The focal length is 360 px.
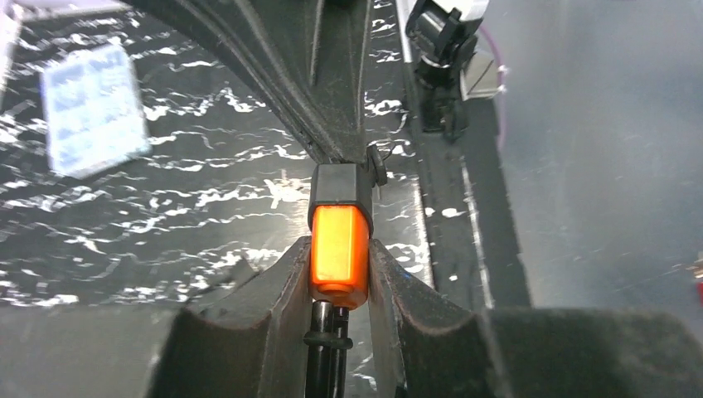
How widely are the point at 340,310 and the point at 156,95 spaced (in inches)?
24.45

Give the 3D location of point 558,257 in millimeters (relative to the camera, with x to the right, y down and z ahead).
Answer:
(285, 73, 475)

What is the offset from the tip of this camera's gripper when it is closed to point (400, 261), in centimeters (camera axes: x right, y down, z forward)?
(7.8, 6.2, 33.8)

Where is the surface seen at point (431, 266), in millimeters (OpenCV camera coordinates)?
(117, 86, 483)

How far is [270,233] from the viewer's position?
51.2cm

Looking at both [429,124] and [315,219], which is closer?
[315,219]

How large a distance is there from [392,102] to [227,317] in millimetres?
540

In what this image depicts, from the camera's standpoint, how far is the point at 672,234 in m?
0.475

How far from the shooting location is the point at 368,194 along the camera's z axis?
0.417 feet

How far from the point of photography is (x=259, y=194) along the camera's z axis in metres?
0.532

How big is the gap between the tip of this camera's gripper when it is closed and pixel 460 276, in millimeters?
372

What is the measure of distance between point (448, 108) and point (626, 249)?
309mm

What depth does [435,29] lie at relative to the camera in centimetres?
44.3

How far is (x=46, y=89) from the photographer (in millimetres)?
574

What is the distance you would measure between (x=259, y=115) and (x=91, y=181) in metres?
0.283

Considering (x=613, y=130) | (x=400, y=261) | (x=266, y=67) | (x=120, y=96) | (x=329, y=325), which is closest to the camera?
(x=329, y=325)

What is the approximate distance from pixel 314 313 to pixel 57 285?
0.572 metres

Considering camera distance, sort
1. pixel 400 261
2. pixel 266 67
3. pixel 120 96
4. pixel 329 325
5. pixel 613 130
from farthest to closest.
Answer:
1. pixel 120 96
2. pixel 613 130
3. pixel 400 261
4. pixel 266 67
5. pixel 329 325

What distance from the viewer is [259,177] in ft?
1.775

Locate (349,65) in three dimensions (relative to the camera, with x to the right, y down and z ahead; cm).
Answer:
(0.2, -5.8, 15.1)

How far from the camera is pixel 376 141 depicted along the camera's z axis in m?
0.547

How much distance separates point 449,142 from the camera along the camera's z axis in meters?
0.538

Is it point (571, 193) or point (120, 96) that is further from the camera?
point (120, 96)

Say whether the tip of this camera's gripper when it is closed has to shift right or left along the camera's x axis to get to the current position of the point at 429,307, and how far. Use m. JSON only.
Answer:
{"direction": "right", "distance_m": 0.021}

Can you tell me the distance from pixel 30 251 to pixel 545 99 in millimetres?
813

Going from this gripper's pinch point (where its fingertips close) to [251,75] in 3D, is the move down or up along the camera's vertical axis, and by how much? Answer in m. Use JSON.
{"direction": "up", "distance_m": 0.068}
